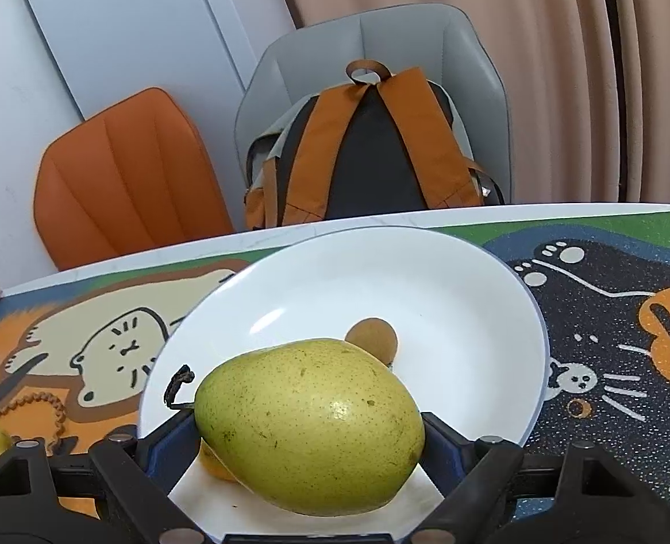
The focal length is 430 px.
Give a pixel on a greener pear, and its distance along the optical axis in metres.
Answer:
[311, 422], 0.106 metres

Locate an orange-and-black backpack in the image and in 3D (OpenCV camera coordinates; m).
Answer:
(370, 152), at (0.050, -0.162, 0.568)

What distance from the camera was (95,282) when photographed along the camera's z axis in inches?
17.52

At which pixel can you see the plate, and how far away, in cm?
(468, 307), 22.0 cm

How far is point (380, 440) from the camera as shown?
0.106 m

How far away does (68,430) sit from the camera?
0.844 ft

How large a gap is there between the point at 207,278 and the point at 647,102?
1.424 metres

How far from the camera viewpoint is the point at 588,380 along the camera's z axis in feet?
0.609

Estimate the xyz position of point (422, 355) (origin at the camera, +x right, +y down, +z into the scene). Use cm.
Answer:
(4.7, 4.4, 22.3)

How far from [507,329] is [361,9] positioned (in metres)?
1.268

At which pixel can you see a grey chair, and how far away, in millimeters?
(411, 44), 606 millimeters

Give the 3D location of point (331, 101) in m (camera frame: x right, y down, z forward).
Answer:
(-0.003, -0.263, 0.623)

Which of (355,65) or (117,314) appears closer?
(117,314)

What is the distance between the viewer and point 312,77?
0.689 metres

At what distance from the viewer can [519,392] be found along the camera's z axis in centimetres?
15.7

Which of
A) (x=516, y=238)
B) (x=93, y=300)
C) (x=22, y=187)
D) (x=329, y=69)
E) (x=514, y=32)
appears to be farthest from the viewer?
(x=514, y=32)

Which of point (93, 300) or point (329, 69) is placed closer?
point (93, 300)

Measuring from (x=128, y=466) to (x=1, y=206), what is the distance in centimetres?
103.4

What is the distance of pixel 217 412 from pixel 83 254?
999mm

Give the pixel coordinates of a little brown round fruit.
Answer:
(373,340)

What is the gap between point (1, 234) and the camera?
0.771 m

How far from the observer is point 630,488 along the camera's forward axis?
0.208ft
